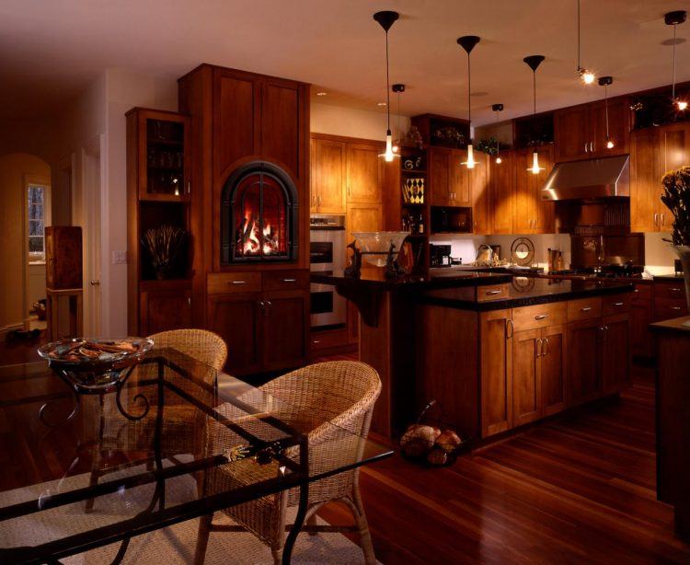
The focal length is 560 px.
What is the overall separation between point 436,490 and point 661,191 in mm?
4308

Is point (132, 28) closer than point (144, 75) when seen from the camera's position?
Yes

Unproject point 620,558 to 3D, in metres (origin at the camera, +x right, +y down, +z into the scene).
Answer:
(1.07, 1.07, 2.18)

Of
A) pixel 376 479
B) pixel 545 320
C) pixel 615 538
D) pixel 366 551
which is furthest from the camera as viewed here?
pixel 545 320

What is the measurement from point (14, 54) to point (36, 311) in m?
5.71

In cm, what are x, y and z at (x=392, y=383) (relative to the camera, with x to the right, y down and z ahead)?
(29, 62, 345)

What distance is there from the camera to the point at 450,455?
3.12 metres

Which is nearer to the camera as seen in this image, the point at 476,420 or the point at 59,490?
the point at 59,490

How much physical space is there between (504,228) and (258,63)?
13.1ft

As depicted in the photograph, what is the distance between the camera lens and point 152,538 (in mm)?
2312

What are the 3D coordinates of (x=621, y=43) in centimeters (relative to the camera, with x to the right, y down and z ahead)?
(217, -188, 440)

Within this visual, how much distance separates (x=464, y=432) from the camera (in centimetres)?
331

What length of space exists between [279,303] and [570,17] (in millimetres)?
3198

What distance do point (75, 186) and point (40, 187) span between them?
12.3 feet

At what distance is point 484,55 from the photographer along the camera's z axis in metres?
4.63

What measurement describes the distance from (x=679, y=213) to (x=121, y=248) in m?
4.30

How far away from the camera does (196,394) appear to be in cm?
201

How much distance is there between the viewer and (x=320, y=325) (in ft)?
19.8

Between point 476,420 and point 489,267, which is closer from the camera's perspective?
point 476,420

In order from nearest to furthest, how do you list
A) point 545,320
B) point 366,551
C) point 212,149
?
point 366,551, point 545,320, point 212,149

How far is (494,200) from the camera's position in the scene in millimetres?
7430

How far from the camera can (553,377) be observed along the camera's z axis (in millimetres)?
3643

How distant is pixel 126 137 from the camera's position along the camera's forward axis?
195 inches
